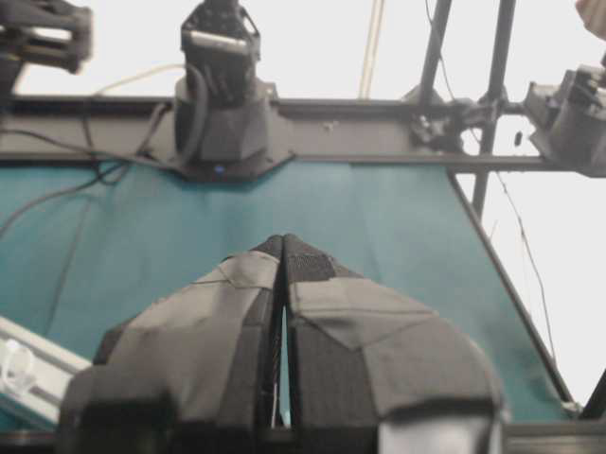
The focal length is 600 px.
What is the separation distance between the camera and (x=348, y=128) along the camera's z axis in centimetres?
92.9

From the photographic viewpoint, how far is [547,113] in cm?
90.1

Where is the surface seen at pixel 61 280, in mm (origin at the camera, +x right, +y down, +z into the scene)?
(-238, 60, 622)

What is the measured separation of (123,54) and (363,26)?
58.8cm

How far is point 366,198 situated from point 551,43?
0.95 m

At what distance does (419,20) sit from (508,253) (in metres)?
0.96

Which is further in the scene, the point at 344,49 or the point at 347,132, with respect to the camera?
the point at 344,49

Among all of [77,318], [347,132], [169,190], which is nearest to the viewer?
[77,318]

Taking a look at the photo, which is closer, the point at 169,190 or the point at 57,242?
the point at 57,242

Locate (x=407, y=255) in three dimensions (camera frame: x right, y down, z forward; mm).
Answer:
(132, 38, 684)

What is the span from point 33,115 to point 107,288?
0.41 metres

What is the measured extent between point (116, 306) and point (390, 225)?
0.33 meters

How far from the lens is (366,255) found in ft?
2.23

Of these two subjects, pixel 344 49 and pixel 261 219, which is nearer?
pixel 261 219

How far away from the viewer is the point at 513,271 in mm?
676

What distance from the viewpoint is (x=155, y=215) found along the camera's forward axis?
719 millimetres

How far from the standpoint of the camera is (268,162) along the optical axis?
2.647 ft

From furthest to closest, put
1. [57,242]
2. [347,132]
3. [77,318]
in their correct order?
[347,132] > [57,242] > [77,318]

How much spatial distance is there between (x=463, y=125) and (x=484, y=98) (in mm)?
53

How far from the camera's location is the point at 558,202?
0.80 meters

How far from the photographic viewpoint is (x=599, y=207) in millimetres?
801

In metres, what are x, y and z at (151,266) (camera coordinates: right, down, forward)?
(-0.150, 0.047, 0.646)

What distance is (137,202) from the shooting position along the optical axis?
0.74 metres
